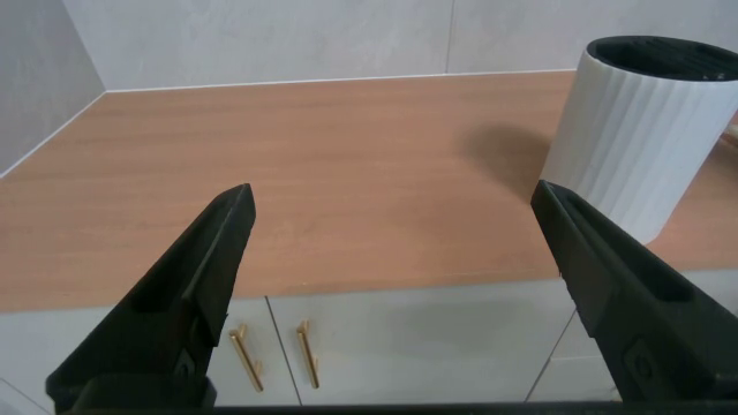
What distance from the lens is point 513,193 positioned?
0.52 metres

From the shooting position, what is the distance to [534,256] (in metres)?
0.42

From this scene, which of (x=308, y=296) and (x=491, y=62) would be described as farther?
(x=491, y=62)

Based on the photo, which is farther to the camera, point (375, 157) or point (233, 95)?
point (233, 95)

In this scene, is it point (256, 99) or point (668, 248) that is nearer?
point (668, 248)

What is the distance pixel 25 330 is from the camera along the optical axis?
41.9 cm

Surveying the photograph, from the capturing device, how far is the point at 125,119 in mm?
715

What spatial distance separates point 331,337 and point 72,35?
772 millimetres

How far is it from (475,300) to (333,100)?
0.50 meters

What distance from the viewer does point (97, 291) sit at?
1.316 feet

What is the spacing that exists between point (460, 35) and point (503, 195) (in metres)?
0.46

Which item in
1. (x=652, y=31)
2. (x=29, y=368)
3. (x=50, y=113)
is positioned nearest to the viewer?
(x=29, y=368)

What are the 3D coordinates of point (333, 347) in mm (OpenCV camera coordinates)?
(-48, 179, 500)

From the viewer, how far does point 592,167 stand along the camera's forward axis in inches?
15.35

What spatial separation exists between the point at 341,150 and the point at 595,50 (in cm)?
36.5

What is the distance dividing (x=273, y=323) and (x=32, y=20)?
0.69m

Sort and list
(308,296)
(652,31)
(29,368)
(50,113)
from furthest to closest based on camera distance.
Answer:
(652,31), (50,113), (29,368), (308,296)

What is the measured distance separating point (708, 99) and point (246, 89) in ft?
2.53

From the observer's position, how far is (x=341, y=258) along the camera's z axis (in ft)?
1.40

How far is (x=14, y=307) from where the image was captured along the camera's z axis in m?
0.39

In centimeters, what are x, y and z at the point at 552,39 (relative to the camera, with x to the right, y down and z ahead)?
(40.5, -38.7, 81.4)

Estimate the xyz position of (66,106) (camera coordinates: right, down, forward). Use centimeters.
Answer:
(-58.1, -20.7, 70.1)

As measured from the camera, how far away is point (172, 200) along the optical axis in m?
0.52
